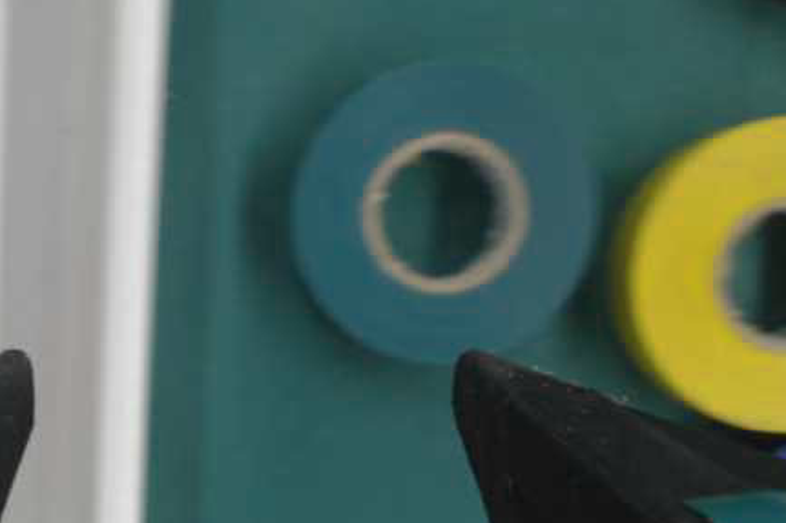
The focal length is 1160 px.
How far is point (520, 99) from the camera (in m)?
0.271
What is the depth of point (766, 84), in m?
0.290
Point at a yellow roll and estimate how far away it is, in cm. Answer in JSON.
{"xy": [754, 379], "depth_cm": 27.6}
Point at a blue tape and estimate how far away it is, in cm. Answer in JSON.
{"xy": [405, 323], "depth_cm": 27.5}
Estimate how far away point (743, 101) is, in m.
0.290
